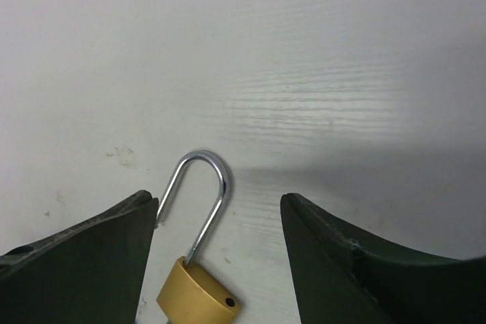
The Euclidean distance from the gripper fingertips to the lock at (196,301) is 9.8 cm.
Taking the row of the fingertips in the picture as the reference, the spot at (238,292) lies below it.
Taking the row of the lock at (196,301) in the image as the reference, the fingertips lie above it.
